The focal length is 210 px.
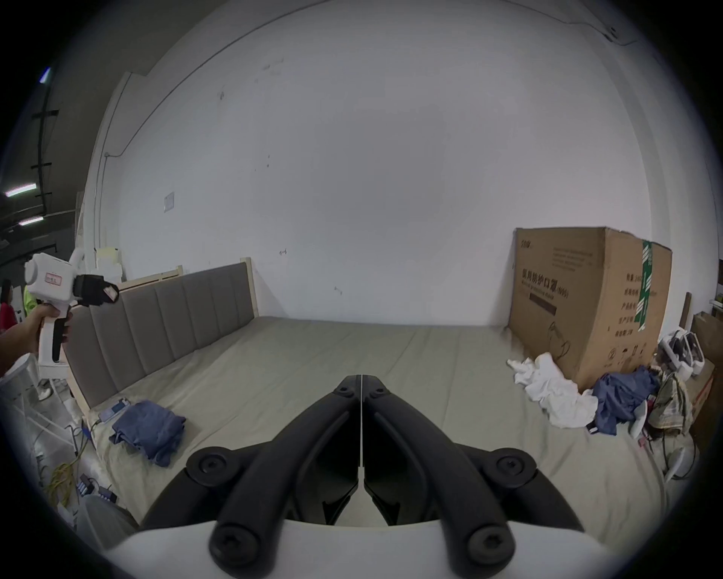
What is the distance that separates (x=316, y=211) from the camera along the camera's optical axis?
1.09 m

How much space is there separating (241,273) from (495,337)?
1.43m

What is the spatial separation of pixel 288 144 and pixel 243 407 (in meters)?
1.32

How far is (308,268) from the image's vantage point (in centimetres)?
117.9

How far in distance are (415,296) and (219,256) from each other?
1.37 meters

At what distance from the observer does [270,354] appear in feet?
2.65

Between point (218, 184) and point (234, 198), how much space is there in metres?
0.24

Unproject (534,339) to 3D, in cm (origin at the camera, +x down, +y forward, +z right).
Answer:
(19.9, 66.3, 70.0)

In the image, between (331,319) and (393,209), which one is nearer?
(393,209)

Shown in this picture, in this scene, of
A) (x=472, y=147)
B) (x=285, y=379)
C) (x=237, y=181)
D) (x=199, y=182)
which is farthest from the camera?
(x=199, y=182)

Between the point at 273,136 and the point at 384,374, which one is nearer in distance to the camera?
the point at 384,374

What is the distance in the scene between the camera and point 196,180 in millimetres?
1251

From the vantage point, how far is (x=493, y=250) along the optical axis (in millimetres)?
920

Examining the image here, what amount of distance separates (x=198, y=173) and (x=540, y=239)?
88.30 inches

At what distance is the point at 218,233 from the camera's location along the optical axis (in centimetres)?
129.0

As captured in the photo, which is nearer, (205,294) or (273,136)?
(205,294)

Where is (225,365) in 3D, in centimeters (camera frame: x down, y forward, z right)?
(29.7, 70.8, -53.9)

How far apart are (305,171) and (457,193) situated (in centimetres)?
81.2

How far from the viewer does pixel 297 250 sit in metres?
1.17

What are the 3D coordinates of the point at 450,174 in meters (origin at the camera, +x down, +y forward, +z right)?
(-0.559, 0.880, 0.431)

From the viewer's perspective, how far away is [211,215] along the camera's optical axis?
127.7 centimetres

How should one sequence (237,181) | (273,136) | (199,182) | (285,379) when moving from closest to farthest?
(285,379) < (273,136) < (237,181) < (199,182)

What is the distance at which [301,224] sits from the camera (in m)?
1.13
